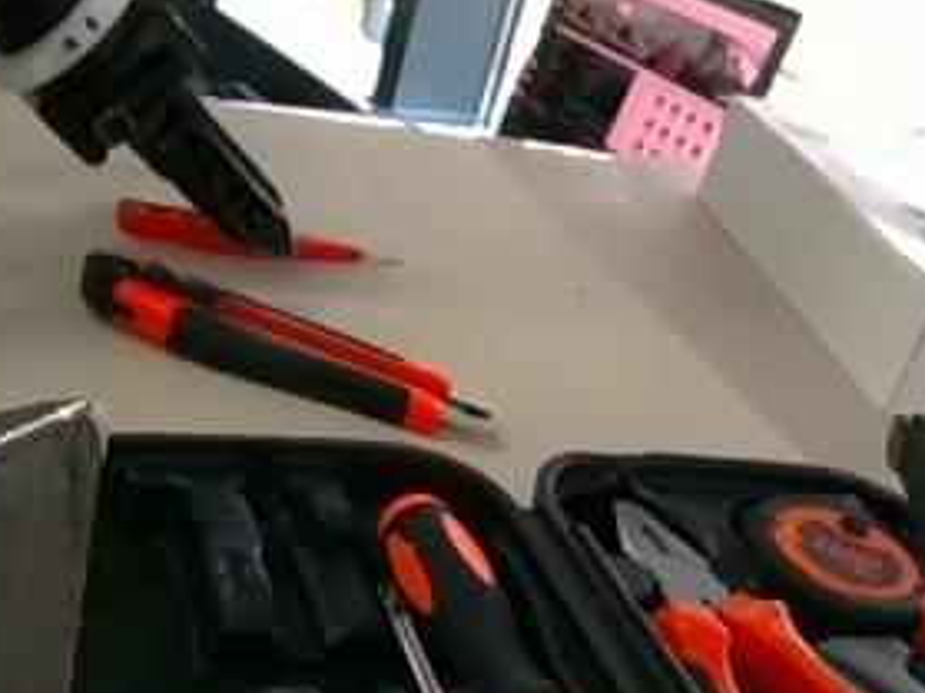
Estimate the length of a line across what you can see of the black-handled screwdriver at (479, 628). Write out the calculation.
Actual size: about 2.4 cm
Edges: (431, 655), (513, 611)
Size in pixels = sqrt((513 - 431)^2 + (655 - 611)^2) = 93 px
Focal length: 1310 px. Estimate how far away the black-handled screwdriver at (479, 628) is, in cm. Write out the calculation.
Depth = focal length * actual size / size in pixels = 1310 * 2.4 / 93 = 33.8 cm
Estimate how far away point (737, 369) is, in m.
0.578
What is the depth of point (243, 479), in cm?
35.5
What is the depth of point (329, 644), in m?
0.318
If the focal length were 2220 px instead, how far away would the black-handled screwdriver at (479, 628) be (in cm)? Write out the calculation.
Depth = focal length * actual size / size in pixels = 2220 * 2.4 / 93 = 57.3 cm
